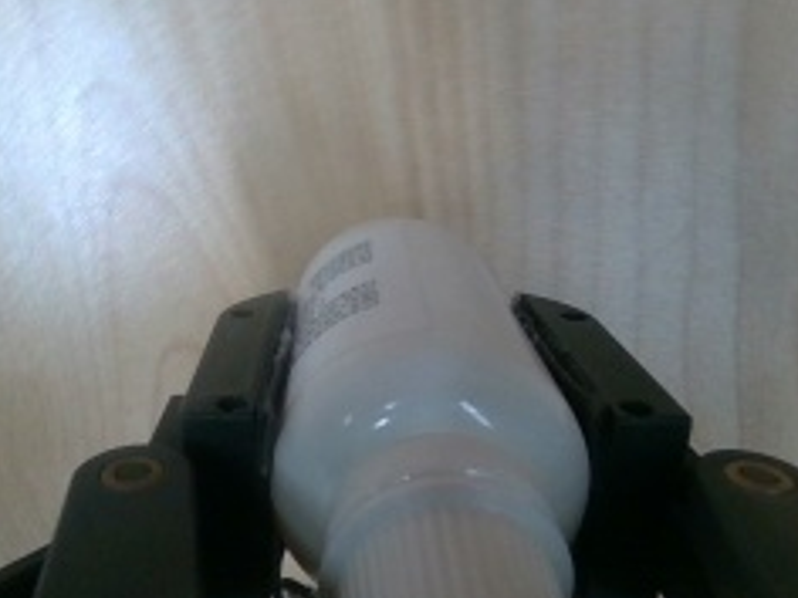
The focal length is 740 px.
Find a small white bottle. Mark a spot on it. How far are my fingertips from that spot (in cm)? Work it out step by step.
Where the fingertips would meet: at (384, 366), depth ≈ 11.2 cm
Small white bottle: at (420, 427), depth ≈ 7.1 cm
Forward = object depth − fingertip depth = 7.1 − 11.2 = -4.1 cm
Right of the fingertips ≈ 0.0 cm
Down from the fingertips ≈ 0.3 cm
Straight-line distance = √(forward² + right² + down²) = √((-4.1)² + 0.0² + 0.3²) = 4.1 cm
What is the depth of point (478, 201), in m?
0.123
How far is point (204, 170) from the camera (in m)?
0.118
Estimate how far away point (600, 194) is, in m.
0.124
